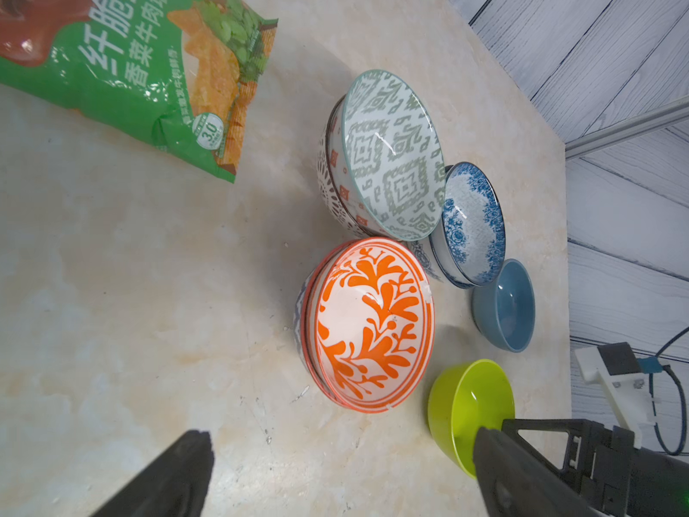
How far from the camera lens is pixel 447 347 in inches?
14.26

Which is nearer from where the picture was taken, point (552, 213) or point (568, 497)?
point (568, 497)

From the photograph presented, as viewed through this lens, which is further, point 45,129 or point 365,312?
point 365,312

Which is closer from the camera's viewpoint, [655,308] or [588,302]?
[655,308]

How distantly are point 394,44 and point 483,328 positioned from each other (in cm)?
34.8

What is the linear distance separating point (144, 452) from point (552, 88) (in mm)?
823

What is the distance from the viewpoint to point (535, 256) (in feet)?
1.862

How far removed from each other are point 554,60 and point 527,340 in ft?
1.588

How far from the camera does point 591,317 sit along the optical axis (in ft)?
2.241

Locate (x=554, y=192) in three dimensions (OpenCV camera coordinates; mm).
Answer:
(464, -136, 669)

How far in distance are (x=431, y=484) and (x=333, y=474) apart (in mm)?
146

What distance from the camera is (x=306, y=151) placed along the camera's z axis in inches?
10.43

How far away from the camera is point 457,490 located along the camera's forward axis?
0.349 meters

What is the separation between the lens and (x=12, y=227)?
0.469ft

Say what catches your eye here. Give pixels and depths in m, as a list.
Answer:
- blue-white floral bowl (474,224): 0.335 m
- orange-white bowl (370,321): 0.247 m
- grey-green bowl (393,151): 0.272 m

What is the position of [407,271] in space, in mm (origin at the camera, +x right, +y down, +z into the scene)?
(50, 10, 232)

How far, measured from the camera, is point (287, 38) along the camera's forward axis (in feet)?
0.867

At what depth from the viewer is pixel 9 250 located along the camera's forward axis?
0.463 feet
